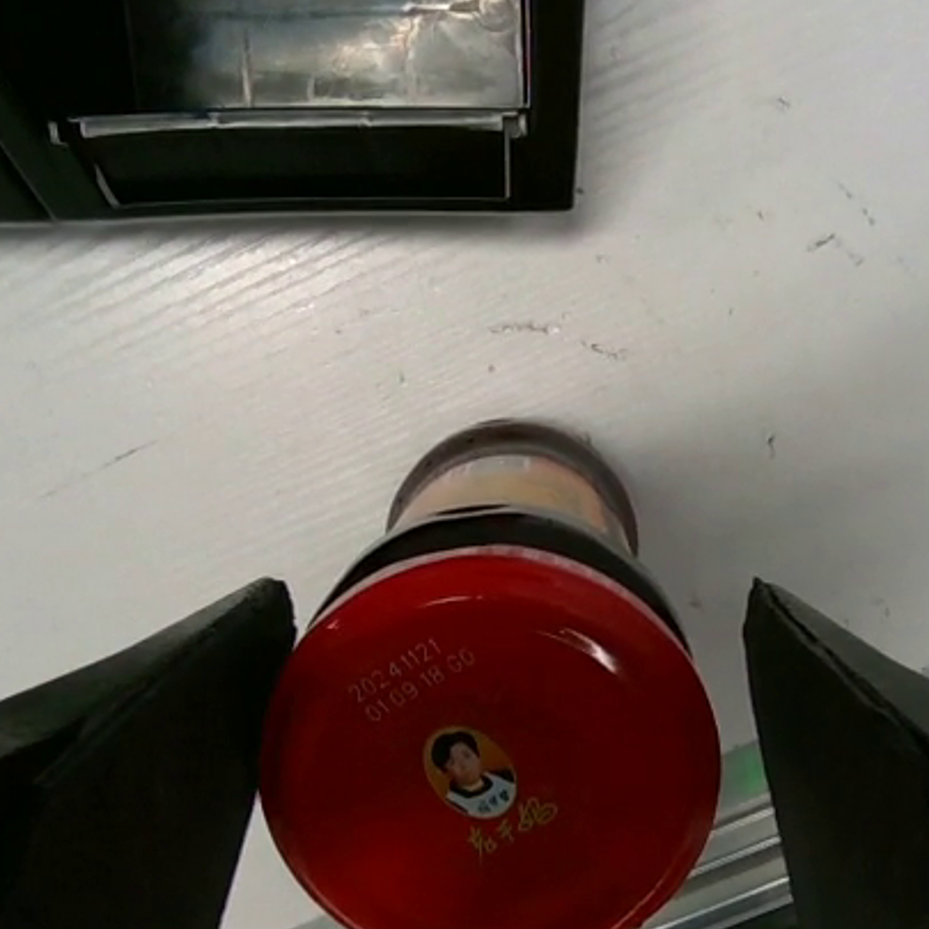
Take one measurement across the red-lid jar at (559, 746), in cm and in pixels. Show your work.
Physical size ≈ 6.1 cm
Endpoints: (332, 597), (703, 842)
Size in pixels = sqrt((703 - 332)^2 + (842 - 597)^2) = 445 px
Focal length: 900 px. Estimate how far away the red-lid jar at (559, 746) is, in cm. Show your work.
Depth = focal length * physical size / size in pixels = 900 * 6.1 / 445 = 12.3 cm
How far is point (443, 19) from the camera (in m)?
0.221
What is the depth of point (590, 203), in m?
0.234
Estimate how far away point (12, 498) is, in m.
0.250
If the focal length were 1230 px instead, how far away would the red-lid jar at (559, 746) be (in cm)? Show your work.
Depth = focal length * physical size / size in pixels = 1230 * 6.1 / 445 = 16.9 cm
